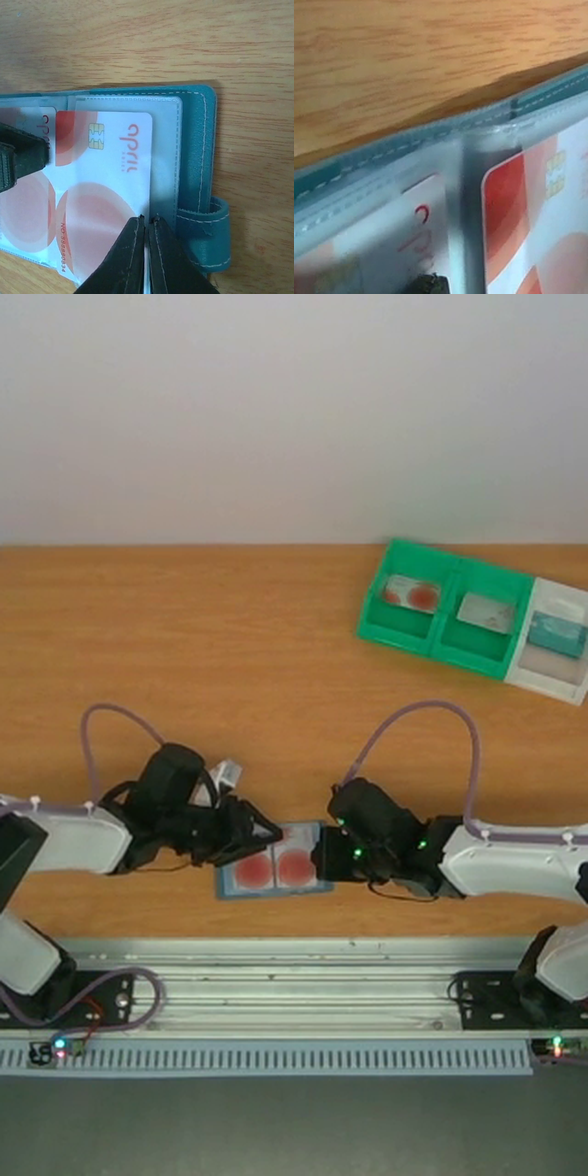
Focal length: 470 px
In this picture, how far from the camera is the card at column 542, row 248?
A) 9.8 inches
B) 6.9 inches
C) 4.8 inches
C) 4.8 inches
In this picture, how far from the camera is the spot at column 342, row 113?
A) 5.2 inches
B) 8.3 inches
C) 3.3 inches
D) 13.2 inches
C) 3.3 inches
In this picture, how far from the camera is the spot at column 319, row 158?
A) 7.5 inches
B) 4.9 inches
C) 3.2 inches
C) 3.2 inches
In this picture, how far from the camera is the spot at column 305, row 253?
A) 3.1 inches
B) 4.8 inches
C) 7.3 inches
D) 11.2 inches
A) 3.1 inches
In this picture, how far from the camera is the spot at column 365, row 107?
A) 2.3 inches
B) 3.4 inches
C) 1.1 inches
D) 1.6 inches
B) 3.4 inches
